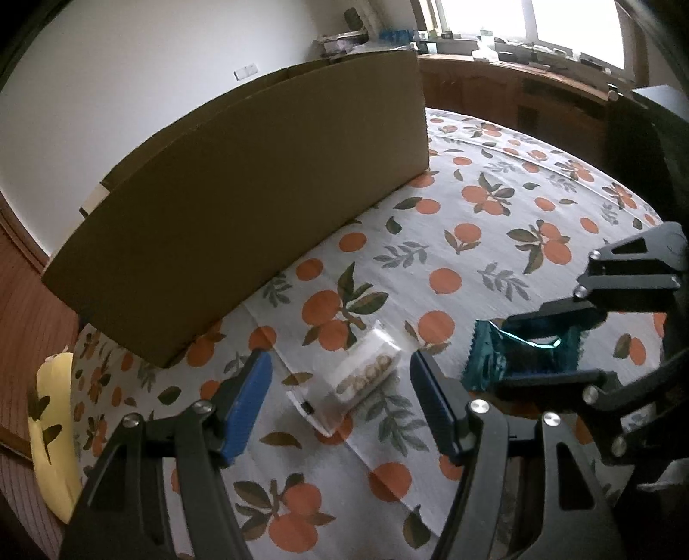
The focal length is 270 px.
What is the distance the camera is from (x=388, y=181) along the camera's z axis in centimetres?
21.4

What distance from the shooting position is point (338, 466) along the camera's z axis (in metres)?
0.110

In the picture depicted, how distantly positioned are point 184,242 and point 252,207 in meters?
0.047

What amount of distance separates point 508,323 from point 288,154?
15.8 centimetres

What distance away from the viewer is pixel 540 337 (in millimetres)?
108

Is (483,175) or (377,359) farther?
(483,175)

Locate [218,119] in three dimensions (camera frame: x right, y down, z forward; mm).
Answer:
(-63, -86, 105)

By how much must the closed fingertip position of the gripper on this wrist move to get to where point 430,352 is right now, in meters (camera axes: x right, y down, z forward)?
(0.049, 0.001, 0.005)

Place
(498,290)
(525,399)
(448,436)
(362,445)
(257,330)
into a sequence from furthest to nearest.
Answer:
(257,330) → (498,290) → (362,445) → (525,399) → (448,436)

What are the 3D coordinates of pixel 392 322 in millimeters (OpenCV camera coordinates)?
(30, 21, 153)

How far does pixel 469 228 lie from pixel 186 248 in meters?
0.196

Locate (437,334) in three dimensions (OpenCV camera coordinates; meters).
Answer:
(0.054, 0.028, 0.141)

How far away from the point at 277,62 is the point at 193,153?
212.4 cm

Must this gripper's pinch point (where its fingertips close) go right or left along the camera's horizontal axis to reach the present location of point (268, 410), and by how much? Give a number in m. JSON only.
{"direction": "left", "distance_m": 0.042}

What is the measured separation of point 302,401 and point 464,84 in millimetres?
1531

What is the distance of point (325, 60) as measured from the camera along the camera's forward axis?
22.2 centimetres

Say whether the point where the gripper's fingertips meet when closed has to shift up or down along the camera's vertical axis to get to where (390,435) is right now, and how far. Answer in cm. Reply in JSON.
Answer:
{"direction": "down", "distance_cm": 3.9}

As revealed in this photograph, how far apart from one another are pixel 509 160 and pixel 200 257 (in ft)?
1.019

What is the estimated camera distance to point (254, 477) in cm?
11.2

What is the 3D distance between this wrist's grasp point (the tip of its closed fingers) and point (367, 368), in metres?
0.015

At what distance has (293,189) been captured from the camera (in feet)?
0.536

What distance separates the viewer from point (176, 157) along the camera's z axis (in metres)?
0.103

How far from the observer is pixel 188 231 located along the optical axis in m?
0.132

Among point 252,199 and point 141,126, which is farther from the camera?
point 141,126

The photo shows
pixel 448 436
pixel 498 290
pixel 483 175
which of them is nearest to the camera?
pixel 448 436

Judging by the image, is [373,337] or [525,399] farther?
[373,337]

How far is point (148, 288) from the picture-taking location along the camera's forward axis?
13.2 centimetres
